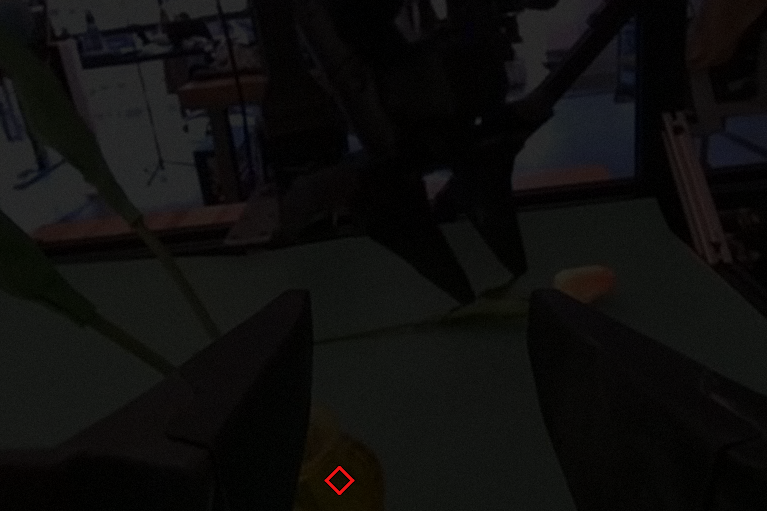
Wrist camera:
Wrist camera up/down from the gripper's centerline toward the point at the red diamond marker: down
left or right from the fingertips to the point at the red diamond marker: left
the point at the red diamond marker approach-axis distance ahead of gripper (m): 0.105
